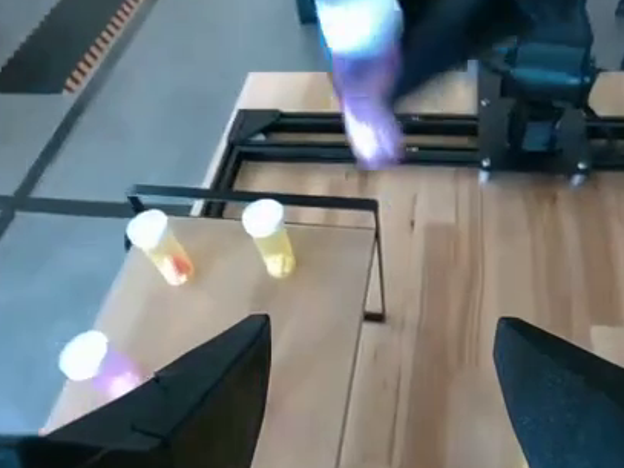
Please determine how far apart the white cap at (85, 352) and the yellow bottle at (264, 227) are. In m, please. Return JSON. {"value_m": 0.128}
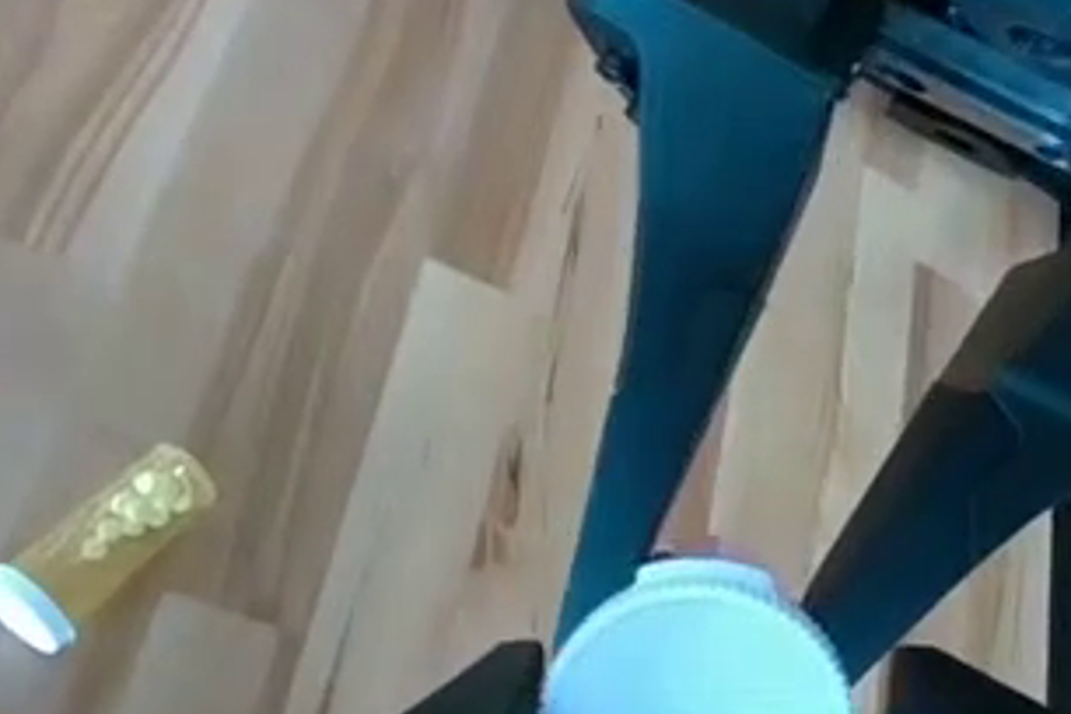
Please determine how far apart the white cap at (701, 691) and the yellow bottle at (47, 593) are. In m, please. Return JSON. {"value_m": 0.260}
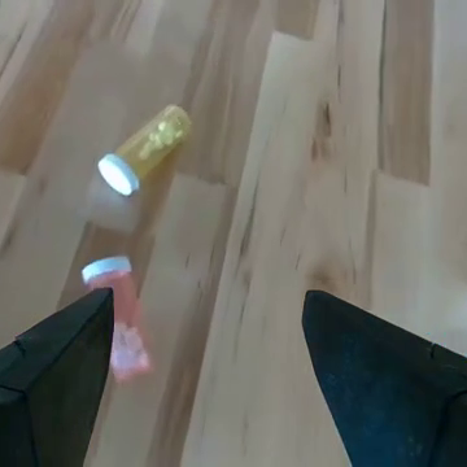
Please determine how far apart the yellow bottle at (126, 166) and the salmon-red medicine bottle at (105, 273) are. In m, please. Return JSON. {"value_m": 0.063}
